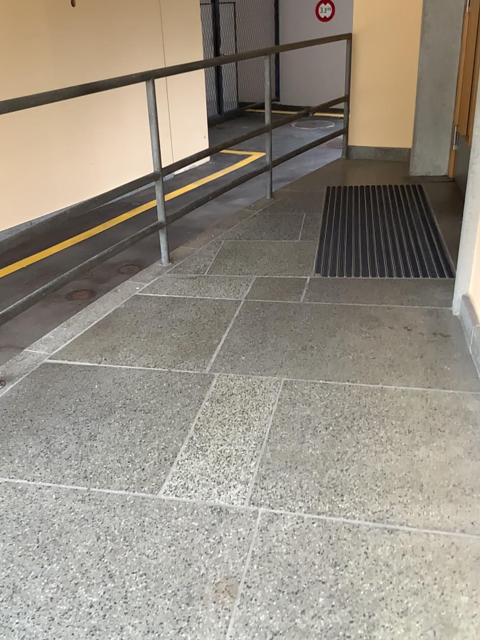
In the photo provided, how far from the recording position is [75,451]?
2007 millimetres

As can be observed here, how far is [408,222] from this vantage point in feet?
13.1

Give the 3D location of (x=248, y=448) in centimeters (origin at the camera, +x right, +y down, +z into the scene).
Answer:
(3, 39, 200)

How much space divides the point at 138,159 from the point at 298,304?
102cm

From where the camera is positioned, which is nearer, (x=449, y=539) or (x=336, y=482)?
(x=449, y=539)

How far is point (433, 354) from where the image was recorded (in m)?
2.47

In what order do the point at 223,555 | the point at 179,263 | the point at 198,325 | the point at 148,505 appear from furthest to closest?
the point at 179,263 → the point at 198,325 → the point at 148,505 → the point at 223,555

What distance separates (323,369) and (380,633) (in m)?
1.12

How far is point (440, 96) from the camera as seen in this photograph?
4568mm

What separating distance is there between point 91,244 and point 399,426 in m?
1.51

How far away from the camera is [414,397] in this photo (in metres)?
2.21

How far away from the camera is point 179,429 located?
2101mm

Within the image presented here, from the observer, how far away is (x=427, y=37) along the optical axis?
4.50 m

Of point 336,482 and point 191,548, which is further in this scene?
point 336,482

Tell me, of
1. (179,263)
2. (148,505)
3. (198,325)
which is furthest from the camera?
(179,263)

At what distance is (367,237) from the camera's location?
373cm

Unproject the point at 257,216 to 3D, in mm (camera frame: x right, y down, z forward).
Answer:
(111, -648, 4163)

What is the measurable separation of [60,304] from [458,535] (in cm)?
172

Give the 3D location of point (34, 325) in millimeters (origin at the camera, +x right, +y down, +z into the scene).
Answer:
(-778, 22, 2505)

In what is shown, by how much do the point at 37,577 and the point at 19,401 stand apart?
850 millimetres

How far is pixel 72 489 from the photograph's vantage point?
1844 mm

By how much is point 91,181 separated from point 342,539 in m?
1.84

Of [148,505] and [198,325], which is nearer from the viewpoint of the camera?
[148,505]
